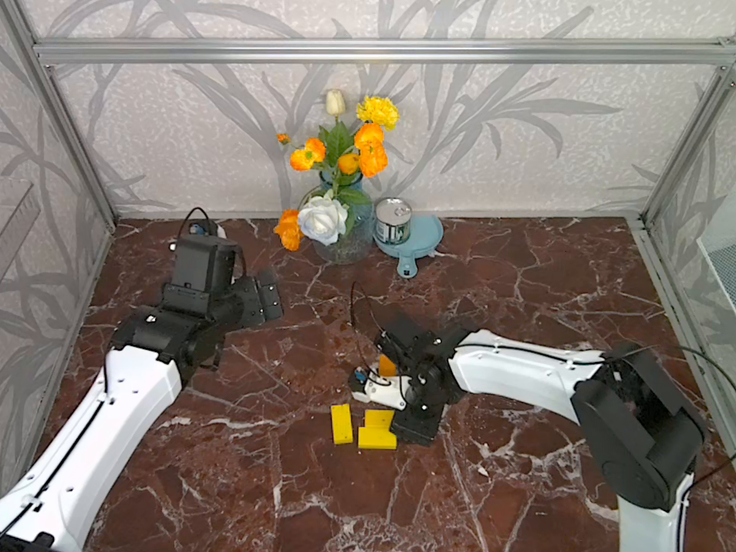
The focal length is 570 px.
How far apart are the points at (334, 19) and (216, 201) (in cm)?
48.5
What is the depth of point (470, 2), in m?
0.92
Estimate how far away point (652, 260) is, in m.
1.20
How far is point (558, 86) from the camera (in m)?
1.04
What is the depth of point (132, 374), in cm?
51.2
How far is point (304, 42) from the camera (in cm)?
96.4
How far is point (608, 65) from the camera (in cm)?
101.2
